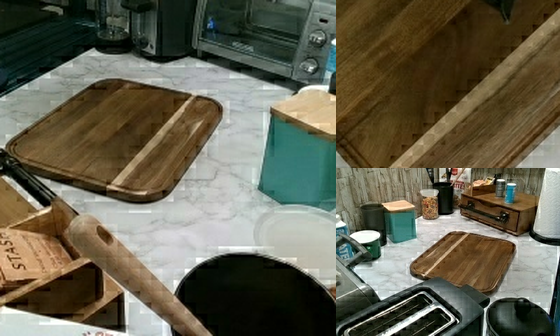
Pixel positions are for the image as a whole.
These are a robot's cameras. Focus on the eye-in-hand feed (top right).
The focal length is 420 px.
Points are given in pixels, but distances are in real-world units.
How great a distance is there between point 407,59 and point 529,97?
5.35 inches

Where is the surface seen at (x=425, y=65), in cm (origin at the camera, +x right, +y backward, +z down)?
(-2.4, -45.5, -2.0)

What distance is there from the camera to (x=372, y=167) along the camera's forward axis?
44.4 cm

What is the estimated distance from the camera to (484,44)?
1.471 feet

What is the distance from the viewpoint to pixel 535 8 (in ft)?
1.460

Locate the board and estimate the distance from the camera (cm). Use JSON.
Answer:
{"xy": [420, 86], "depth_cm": 45.2}

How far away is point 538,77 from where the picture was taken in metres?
0.436

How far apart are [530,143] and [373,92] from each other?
17.5 centimetres

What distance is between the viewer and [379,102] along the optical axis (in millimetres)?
455

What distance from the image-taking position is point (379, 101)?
1.496ft

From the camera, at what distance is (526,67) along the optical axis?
43.9cm

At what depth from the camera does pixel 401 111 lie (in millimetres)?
451

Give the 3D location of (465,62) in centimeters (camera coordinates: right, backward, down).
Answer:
(1.8, -44.9, -2.3)

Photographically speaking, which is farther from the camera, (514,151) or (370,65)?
(370,65)

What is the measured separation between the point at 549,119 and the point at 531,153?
41 millimetres

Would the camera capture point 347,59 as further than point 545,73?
Yes

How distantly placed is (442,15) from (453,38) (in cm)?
2.9
